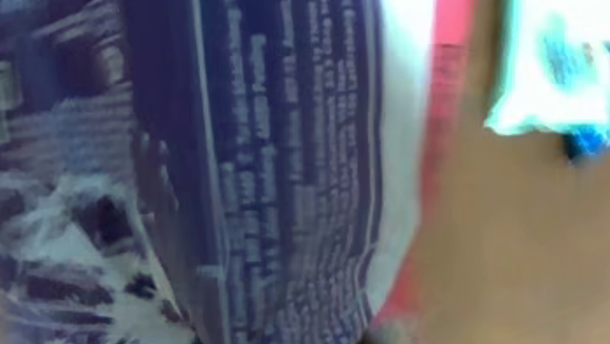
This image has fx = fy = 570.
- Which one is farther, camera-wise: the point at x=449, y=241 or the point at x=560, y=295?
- The point at x=560, y=295.
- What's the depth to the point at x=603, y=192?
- About 46.7 cm.
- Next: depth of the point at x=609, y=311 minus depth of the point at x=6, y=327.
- About 31.6 cm.
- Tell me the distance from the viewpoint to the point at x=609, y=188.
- About 47.6 cm.
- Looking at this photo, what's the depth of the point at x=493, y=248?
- About 34.9 cm.
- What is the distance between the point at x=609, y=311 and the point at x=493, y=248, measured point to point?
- About 19.1 cm.
